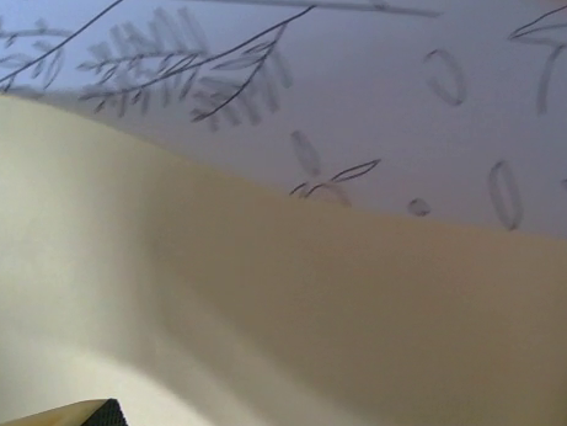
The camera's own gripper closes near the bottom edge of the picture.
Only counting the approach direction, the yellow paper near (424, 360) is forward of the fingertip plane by 9 millimeters.
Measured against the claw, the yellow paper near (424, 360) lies right.
